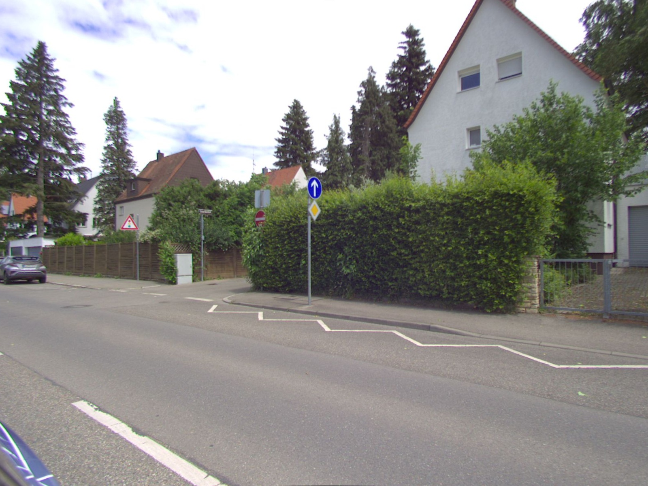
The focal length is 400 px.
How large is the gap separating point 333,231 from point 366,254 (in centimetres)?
132

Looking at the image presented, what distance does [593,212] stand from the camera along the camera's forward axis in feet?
45.5

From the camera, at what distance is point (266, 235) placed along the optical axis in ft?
44.9

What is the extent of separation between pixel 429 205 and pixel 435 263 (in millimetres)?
1415

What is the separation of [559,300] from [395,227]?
4.11 m

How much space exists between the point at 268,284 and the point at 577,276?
31.5 feet

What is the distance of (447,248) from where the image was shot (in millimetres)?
9604

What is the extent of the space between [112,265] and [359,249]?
17.6 metres

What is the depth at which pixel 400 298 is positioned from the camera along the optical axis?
10646mm

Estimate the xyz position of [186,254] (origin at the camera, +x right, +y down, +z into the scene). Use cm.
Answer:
(-664, 52, 1973)

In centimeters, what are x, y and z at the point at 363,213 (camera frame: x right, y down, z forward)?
(110, -79, 1118)

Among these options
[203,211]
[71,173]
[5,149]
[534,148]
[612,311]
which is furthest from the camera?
[71,173]

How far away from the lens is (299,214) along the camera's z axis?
12954 millimetres

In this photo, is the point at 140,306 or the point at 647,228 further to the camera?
the point at 647,228

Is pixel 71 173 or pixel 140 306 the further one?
pixel 71 173

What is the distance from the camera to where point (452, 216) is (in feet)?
31.3

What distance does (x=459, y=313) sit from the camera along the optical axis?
31.4 ft

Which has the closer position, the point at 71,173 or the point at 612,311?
the point at 612,311

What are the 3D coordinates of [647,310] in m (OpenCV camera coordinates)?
(7.00, 1.42, 8.61)

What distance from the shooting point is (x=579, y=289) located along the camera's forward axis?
11572mm

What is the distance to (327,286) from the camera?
40.0 ft

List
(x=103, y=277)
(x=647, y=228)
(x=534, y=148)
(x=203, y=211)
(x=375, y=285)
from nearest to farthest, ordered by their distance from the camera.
(x=375, y=285) < (x=534, y=148) < (x=647, y=228) < (x=203, y=211) < (x=103, y=277)

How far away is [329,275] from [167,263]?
9.67 meters
